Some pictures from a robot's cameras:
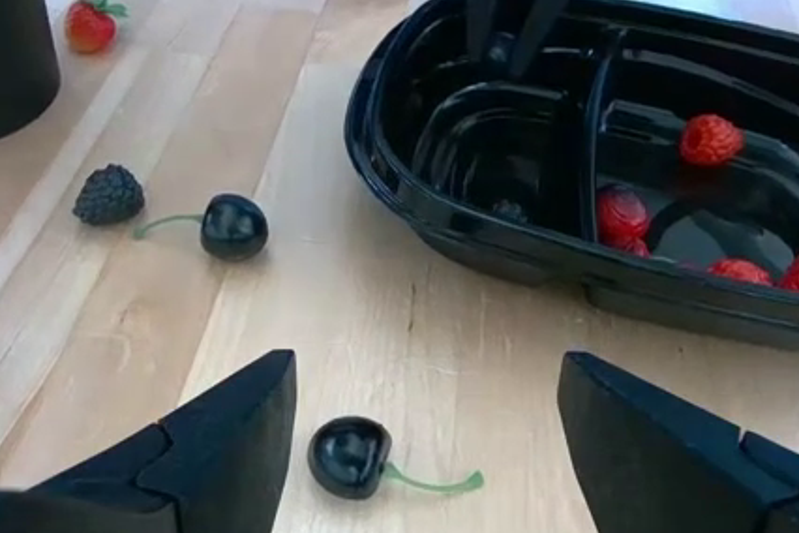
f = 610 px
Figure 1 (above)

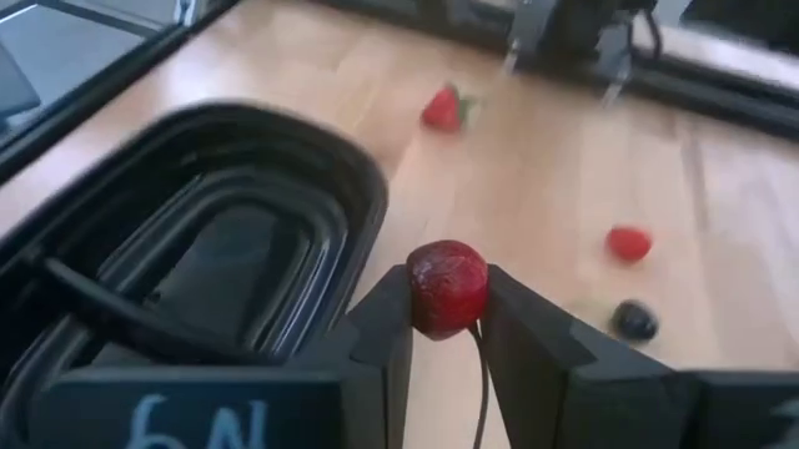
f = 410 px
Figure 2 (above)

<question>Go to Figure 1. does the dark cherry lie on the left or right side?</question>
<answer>left</answer>
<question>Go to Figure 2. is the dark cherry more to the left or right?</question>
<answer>right</answer>
